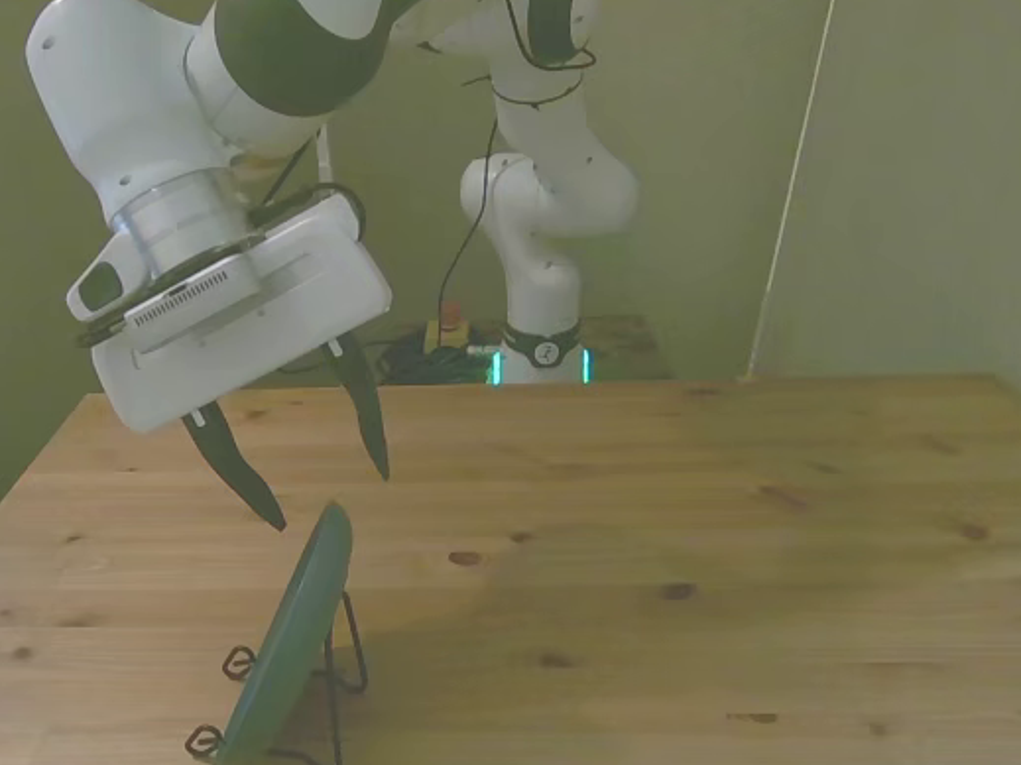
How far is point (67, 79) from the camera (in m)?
0.448
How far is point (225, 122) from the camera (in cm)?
50.0
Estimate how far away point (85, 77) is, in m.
0.446
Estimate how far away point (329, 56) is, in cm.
44.7
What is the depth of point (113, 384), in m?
0.508
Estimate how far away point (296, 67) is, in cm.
44.6
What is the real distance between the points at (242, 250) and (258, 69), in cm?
10.5
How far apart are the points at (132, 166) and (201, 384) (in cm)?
13.7
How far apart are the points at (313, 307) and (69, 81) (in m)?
0.188
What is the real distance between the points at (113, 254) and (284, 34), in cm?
16.6
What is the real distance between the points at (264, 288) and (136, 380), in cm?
10.7
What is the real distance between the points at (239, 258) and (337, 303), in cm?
6.8
